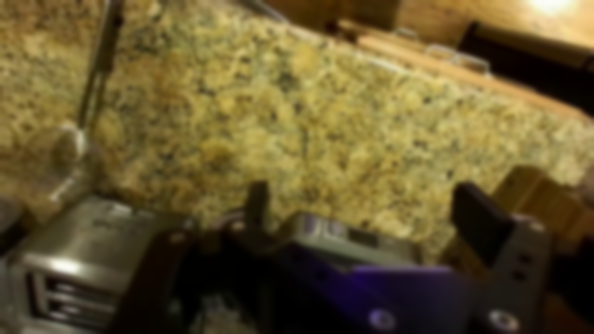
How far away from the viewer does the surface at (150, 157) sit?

666 millimeters

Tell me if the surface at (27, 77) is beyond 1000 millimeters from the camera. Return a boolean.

False

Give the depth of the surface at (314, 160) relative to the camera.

655 millimeters

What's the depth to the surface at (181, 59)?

578 millimeters

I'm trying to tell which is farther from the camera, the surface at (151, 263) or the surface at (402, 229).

The surface at (402, 229)

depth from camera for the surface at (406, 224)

715 millimeters

